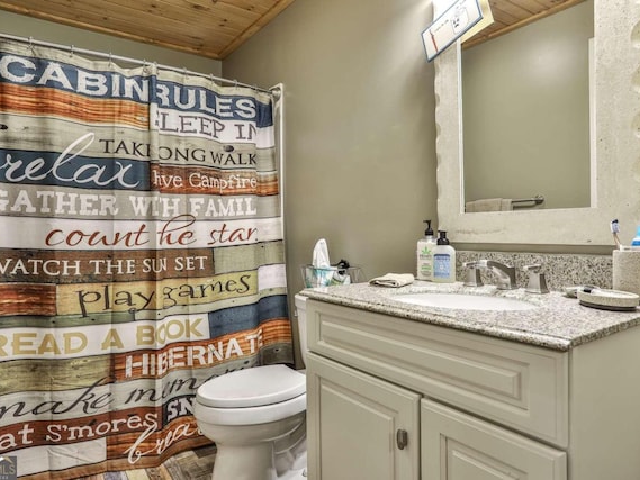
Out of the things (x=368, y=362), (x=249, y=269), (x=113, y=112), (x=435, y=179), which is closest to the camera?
(x=368, y=362)

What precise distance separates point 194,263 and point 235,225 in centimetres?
30

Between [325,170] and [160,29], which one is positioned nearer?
[325,170]

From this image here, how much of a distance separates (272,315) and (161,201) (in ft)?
2.85

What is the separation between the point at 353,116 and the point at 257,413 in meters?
1.34

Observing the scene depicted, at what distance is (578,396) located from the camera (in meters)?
0.71

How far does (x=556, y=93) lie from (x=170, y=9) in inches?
84.5

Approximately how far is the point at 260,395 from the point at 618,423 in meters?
1.14

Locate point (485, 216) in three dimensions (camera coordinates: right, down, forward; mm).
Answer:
(556, -80, 1393)

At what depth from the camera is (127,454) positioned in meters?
1.87

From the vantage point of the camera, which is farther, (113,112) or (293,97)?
(293,97)

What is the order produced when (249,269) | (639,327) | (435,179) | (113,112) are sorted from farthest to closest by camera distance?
(249,269) → (113,112) → (435,179) → (639,327)

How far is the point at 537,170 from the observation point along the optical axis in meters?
1.28

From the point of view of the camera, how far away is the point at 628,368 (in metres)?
0.85

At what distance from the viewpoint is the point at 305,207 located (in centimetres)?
223

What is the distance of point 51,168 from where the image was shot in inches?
67.8

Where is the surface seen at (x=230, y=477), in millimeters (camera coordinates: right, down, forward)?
(-351, 921, 1565)

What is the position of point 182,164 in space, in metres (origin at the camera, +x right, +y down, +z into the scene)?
(-0.70, -0.38, 2.03)

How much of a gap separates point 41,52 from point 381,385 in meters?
1.91

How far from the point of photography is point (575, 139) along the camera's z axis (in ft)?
3.90

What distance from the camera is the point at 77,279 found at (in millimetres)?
1776

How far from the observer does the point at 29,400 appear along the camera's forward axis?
1.69 m
